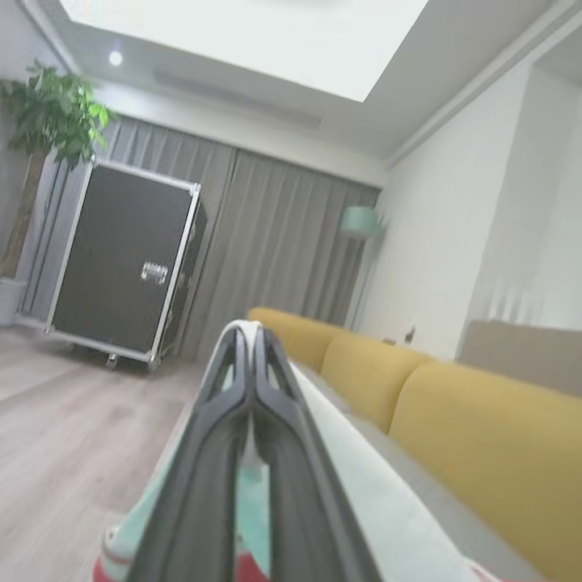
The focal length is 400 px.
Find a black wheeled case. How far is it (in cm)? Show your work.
Pixel: (126, 267)
Opposite edges: (105, 352), (153, 172)
Apparent size = √((153 − 105)² + (352 − 172)²) = 186 px
Actual size ≈ 118.2 cm
Depth = focal length × actual size ÷ apparent size = 400 × 118.2 ÷ 186 = 254.2 cm
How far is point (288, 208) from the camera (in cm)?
371.3
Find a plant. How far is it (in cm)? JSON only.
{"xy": [52, 112], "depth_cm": 270.9}
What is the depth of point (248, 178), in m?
3.693
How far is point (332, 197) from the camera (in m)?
3.747
